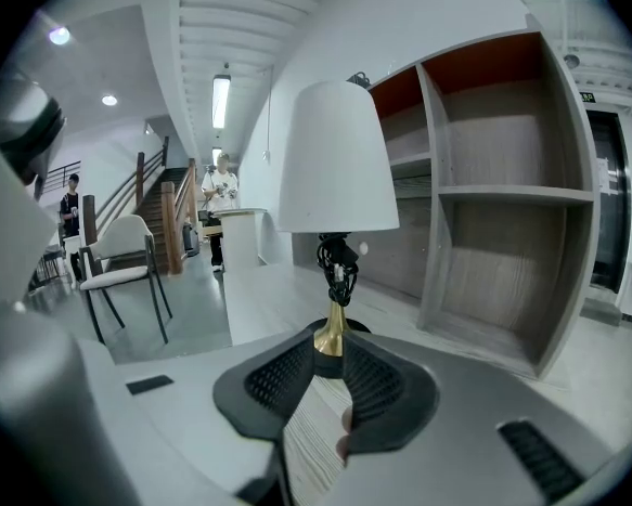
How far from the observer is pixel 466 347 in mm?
200

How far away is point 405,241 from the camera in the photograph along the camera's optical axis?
1.370ft

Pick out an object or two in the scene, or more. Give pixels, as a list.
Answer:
- cord (339,263)

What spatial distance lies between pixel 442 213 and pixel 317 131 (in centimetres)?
25.3

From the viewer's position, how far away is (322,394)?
17.5cm

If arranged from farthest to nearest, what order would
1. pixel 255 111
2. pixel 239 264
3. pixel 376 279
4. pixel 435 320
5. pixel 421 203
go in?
pixel 255 111 → pixel 239 264 → pixel 376 279 → pixel 421 203 → pixel 435 320

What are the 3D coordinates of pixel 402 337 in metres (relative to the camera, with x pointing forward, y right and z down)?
(0.262, 0.160, 0.159)

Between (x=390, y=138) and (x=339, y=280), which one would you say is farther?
(x=390, y=138)

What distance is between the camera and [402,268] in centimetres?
43.5

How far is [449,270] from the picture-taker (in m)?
0.314

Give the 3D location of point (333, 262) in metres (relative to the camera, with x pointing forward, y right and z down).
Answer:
(0.213, 0.023, 0.013)

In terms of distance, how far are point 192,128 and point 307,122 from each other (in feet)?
12.861

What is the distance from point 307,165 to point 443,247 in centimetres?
29.6

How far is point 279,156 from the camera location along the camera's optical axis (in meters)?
1.260

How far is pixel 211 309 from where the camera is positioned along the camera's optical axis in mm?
1217

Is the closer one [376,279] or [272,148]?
[376,279]

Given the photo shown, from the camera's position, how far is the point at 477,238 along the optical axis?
256mm

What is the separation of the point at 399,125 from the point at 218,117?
279.4 centimetres
